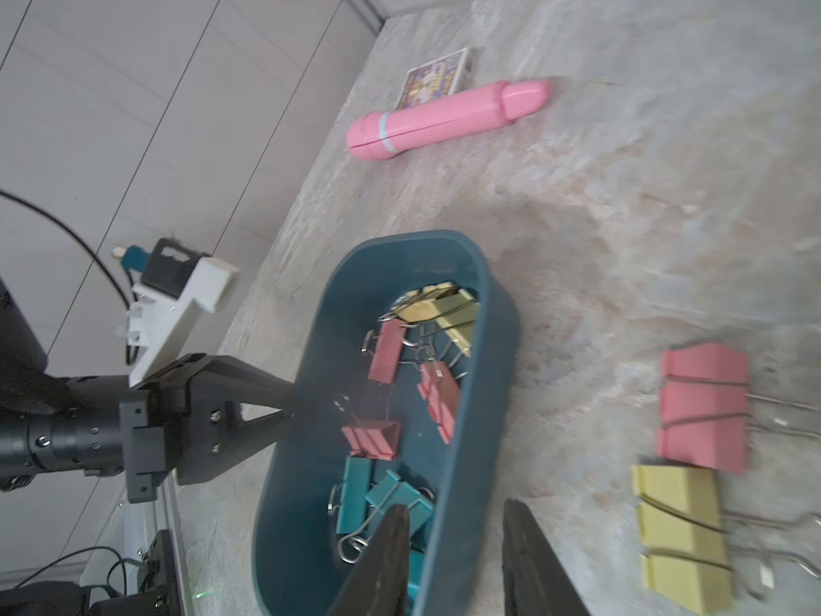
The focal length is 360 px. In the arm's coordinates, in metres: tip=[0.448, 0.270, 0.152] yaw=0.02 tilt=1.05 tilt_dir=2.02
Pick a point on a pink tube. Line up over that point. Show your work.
Pink tube: pixel (487, 107)
Going straight down, the gripper lands at: (602, 509)
Gap right in the picture ≈ -0.039 m
Gap up in the picture ≈ 0.275 m
Picture right, in the arm's axes = (cos(yaw), sin(yaw)) = (cos(0.02), sin(0.02)) = (1.000, 0.020)
Picture up, in the arm's axes = (-sin(yaw), cos(yaw)) = (-0.020, 1.000)
Move = gap right × picture right + gap up × picture up = -0.039 × (1.000, 0.020) + 0.275 × (-0.020, 1.000) = (-0.044, 0.274) m
New position = tip + move = (0.448, 0.270) + (-0.044, 0.274) = (0.404, 0.544) m
Length of the move = √((-0.044)² + 0.274²) = 0.278 m
Lined up before the move (within 0.02 m)? 0.278 ≥ 0.02, so no
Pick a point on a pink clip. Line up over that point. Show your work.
Pink clip: pixel (713, 363)
Going straight down, the gripper lands at: (602, 509)
Gap right in the picture ≈ 0.064 m
Gap up in the picture ≈ 0.056 m
Picture right, in the arm's axes = (cos(yaw), sin(yaw)) = (cos(0.02), sin(0.02)) = (1.000, 0.020)
Picture up, in the arm's axes = (-sin(yaw), cos(yaw)) = (-0.020, 1.000)
Move = gap right × picture right + gap up × picture up = 0.064 × (1.000, 0.020) + 0.056 × (-0.020, 1.000) = (0.063, 0.057) m
New position = tip + move = (0.448, 0.270) + (0.063, 0.057) = (0.511, 0.327) m
Length of the move = √(0.063² + 0.057²) = 0.085 m
Lined up before the move (within 0.02 m)? 0.085 ≥ 0.02, so no
